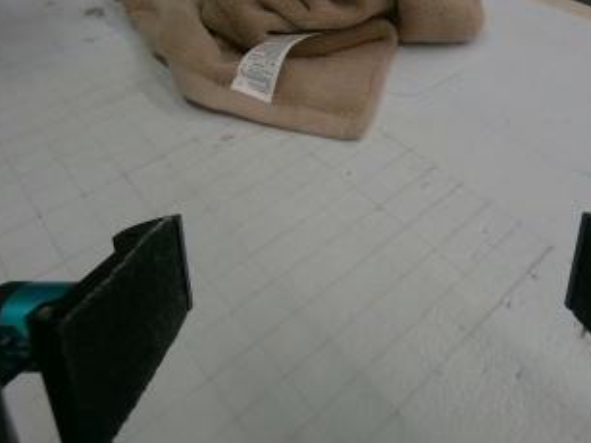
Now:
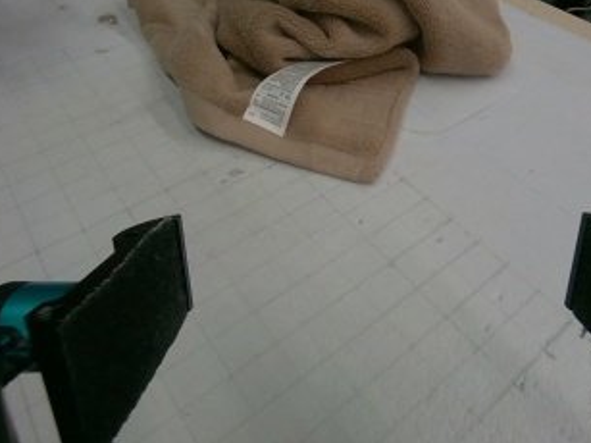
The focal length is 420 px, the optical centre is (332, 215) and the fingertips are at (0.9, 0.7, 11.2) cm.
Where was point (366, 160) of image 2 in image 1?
[351, 119]
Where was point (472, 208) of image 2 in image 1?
[454, 157]
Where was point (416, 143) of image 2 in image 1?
[398, 103]
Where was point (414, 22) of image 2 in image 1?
out of view
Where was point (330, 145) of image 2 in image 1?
[315, 107]
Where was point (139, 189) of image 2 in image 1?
[135, 157]
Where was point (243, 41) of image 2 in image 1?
[227, 17]
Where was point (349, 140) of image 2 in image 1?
[334, 102]
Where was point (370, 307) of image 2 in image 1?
[362, 244]
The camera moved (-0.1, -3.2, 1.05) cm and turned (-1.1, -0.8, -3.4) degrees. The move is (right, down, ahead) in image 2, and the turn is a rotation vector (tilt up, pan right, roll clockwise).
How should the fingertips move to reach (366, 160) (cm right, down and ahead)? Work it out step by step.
Same point in image 1: (351, 119)
Lens distortion: small
Corrected for the turn = (351, 119) rotated by (1.1, 0.8, 3.4) degrees = (363, 112)
Disparity in y = 112 - 160 = -48 px
Pixels from centre = 112 - 215 = -103 px
Depth = (focal length × move down - pixels from centre × move ahead) / disparity = (420 × (-3.2) - (-103) × 1.05) / (-48) = (-1344 - (-108.15)) / (-48) = -1235.85 / (-48) = 25.7 cm
Right of the camera = (x - centre x) × depth / focal length = (366 - 332) × 25.7 / 420 = 2.1 cm
Down from the camera = (y - centre y) × depth / focal length = (160 - 215) × 25.7 / 420 = -3.4 cm
Offset = (right, down, depth) - fingertips = (2.1, -3.4, 25.7) - (0.9, 0.7, 11.2) = (1.2, -4.1, 14.5) cm
Between the fingers? no
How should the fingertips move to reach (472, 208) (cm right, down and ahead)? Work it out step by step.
Same point in image 1: (454, 157)
Lens distortion: small
Corrected for the turn = (454, 157) rotated by (1.1, 0.8, 3.4) degrees = (464, 156)
Disparity in y = 156 - 208 = -52 px
Pixels from centre = 156 - 215 = -59 px
Depth = (focal length × move down - pixels from centre × move ahead) / disparity = (420 × (-3.2) - (-59) × 1.05) / (-52) = (-1344 - (-61.95)) / (-52) = -1282.05 / (-52) = 24.7 cm
Right of the camera = (x - centre x) × depth / focal length = (472 - 332) × 24.7 / 420 = 8.2 cm
Down from the camera = (y - centre y) × depth / focal length = (208 - 215) × 24.7 / 420 = -0.4 cm
Offset = (right, down, depth) - fingertips = (8.2, -0.4, 24.7) - (0.9, 0.7, 11.2) = (7.3, -1.1, 13.5) cm
Between the fingers? no
